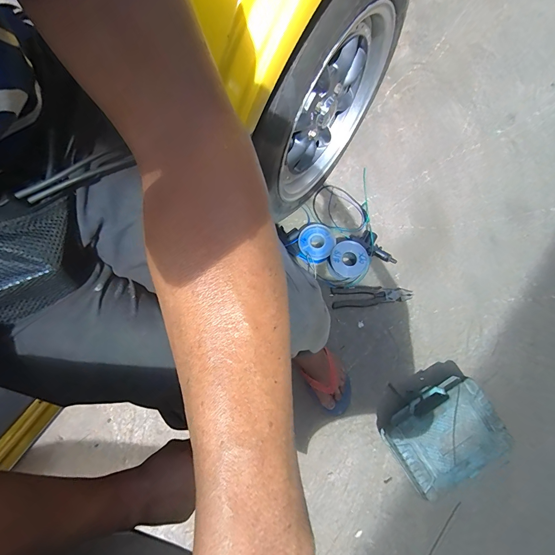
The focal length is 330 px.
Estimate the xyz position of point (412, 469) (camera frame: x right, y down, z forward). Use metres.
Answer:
(0.292, 0.415, 0.712)

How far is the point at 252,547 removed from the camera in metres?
0.13

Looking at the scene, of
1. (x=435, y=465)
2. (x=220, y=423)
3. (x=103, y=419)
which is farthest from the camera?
(x=103, y=419)

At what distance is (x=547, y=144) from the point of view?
3.337 feet

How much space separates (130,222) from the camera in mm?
348

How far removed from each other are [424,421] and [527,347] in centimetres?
36.0

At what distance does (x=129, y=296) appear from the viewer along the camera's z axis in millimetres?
373

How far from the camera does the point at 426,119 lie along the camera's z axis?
1021 millimetres

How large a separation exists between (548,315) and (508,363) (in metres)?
0.17

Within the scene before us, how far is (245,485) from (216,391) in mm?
40

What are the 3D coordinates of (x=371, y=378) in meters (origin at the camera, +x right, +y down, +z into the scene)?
(0.236, 0.253, 0.824)

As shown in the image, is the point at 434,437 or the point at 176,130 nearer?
the point at 176,130

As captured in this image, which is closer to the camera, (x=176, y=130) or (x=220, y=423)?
(x=220, y=423)

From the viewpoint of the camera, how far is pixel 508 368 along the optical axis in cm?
83.0

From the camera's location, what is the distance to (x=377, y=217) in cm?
93.6

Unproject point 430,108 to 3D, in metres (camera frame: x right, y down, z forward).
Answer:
(0.489, -0.541, 1.055)

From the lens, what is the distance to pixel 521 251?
919mm

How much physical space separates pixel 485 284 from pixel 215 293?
0.93 m

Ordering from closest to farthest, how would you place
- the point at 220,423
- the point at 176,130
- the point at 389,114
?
the point at 220,423 → the point at 176,130 → the point at 389,114

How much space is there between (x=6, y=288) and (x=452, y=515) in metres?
0.93

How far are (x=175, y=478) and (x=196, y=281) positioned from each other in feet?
1.19

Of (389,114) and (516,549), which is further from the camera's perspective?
(389,114)

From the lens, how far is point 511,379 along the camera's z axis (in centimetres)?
82.4
